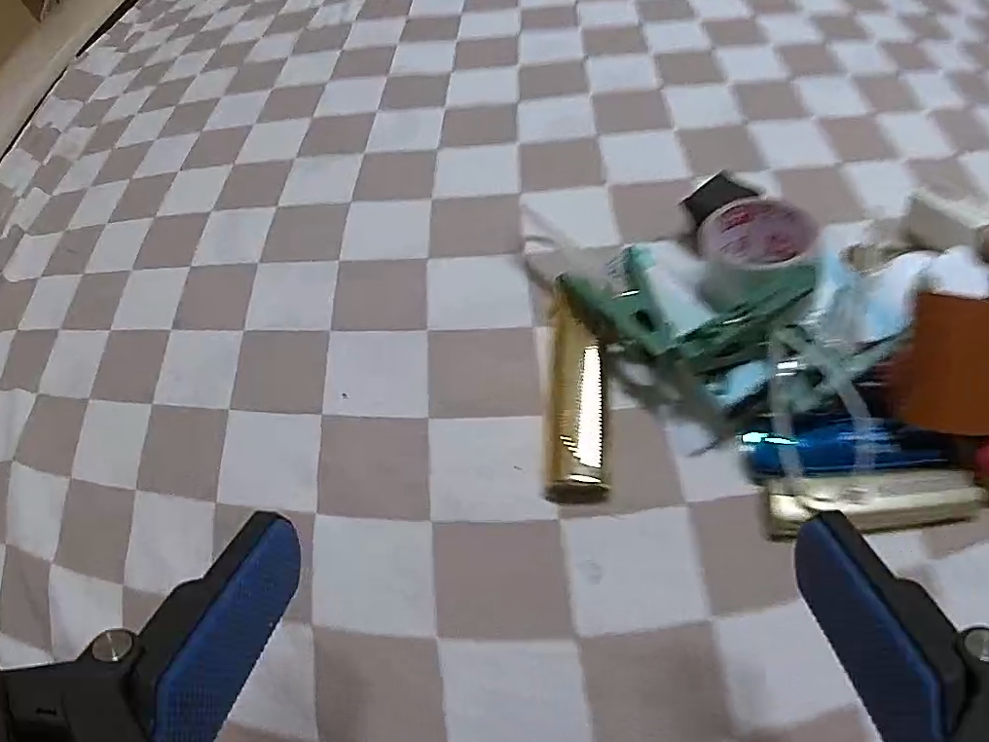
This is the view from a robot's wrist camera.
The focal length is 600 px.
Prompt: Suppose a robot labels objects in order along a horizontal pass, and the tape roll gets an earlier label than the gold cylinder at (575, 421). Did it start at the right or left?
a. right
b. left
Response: a

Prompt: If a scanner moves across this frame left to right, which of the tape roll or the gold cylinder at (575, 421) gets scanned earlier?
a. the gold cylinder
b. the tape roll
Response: a

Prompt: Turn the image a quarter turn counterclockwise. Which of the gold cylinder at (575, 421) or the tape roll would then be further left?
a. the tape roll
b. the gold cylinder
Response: a

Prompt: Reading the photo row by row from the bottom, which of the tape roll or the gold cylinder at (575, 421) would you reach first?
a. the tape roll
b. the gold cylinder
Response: b

